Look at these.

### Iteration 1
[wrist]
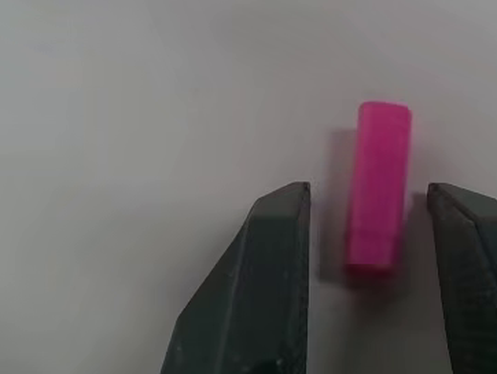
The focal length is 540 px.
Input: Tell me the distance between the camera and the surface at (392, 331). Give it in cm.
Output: 9cm

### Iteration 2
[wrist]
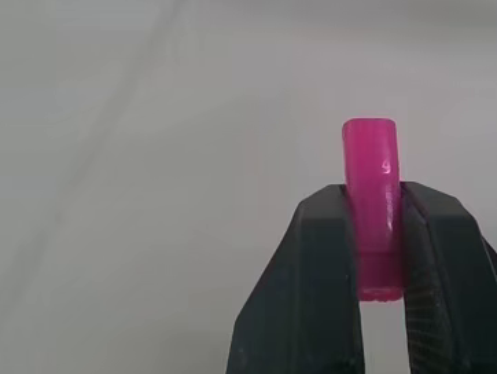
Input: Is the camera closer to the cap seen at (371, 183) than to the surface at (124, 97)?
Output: Yes

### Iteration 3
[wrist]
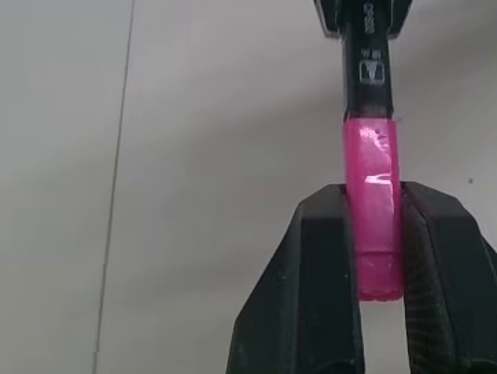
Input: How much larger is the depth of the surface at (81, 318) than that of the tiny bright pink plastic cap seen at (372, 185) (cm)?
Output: 16cm
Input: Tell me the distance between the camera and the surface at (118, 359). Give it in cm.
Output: 23cm
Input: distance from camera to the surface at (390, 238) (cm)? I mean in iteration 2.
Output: 9cm
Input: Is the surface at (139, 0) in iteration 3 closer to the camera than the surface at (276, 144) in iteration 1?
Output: No
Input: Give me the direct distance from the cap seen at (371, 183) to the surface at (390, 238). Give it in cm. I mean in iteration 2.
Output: 1cm
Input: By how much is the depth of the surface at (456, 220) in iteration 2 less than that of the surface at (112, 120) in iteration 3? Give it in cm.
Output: 24cm
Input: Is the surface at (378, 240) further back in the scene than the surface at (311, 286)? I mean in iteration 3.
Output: Yes
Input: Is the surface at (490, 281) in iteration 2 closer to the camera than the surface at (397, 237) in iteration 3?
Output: Yes
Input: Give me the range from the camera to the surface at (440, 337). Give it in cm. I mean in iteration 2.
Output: 6cm
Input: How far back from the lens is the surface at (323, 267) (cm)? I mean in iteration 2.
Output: 7cm
